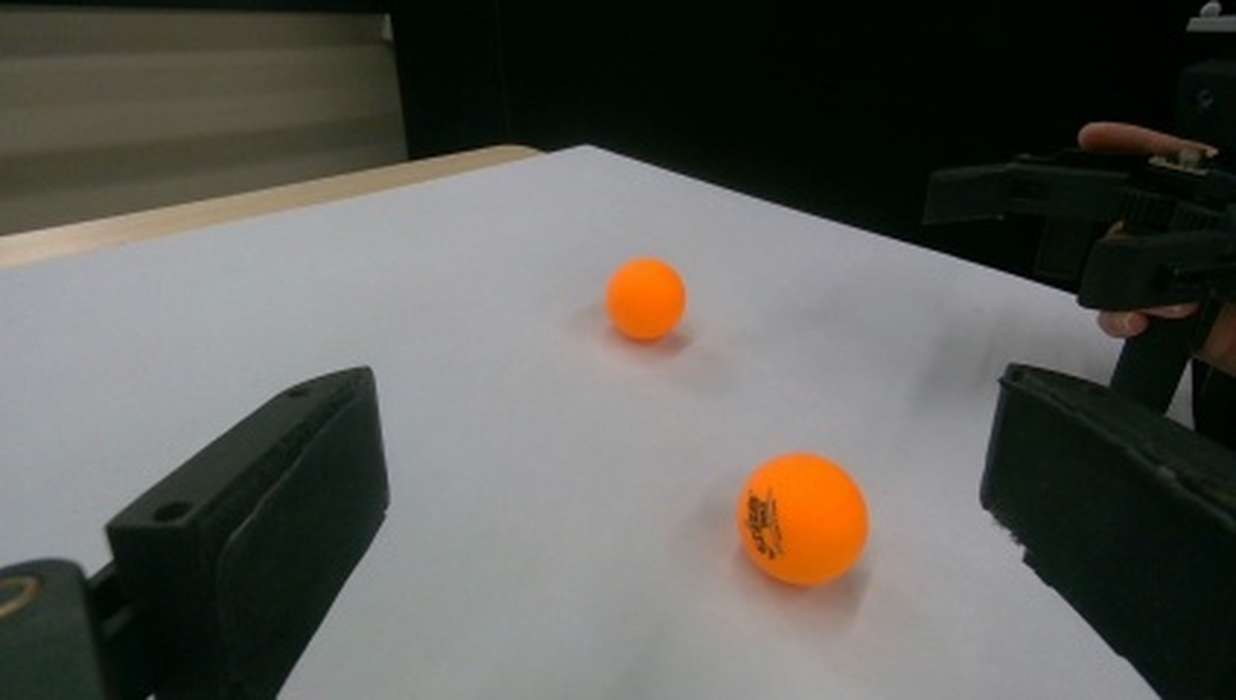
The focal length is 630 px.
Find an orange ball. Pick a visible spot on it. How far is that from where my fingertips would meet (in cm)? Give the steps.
Where the fingertips would meet: at (676, 386), depth: about 11.2 cm
Orange ball: at (800, 514), depth: about 18.2 cm
Ahead = object depth - fingertip depth = 18.2 - 11.2 = 7.0 cm
Right of the fingertips: about 4.3 cm
Down from the fingertips: about 4.1 cm
Distance = sqrt(ahead^2 + right^2 + down^2) = sqrt(7.0^2 + 4.3^2 + 4.1^2) = 9.2 cm
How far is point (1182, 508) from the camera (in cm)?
5.5
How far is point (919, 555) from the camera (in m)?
0.22
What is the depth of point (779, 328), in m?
0.35
